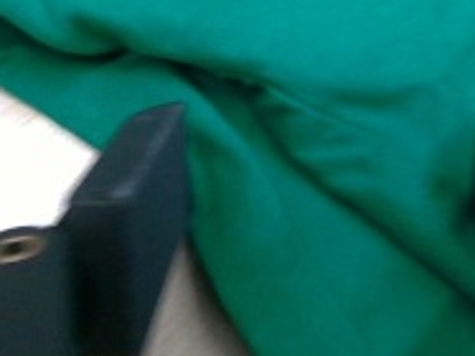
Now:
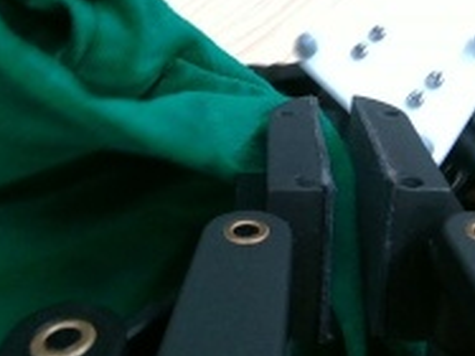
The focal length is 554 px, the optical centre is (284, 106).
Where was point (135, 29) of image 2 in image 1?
moved
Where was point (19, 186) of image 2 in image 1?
moved
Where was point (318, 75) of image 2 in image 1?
moved
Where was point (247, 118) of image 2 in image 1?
moved
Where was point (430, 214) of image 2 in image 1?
on the gripper
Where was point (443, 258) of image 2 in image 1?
on the gripper
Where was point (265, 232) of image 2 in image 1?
on the gripper
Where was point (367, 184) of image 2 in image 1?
on the gripper
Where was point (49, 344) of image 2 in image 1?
on the gripper
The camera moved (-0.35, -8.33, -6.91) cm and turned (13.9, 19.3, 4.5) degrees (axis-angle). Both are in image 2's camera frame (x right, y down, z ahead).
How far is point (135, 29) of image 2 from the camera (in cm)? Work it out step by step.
Match in image 1: it moved, so can't triangulate
Depth: about 10.3 cm
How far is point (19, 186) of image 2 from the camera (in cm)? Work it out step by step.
Match in image 1: it moved, so can't triangulate
Depth: about 9.9 cm
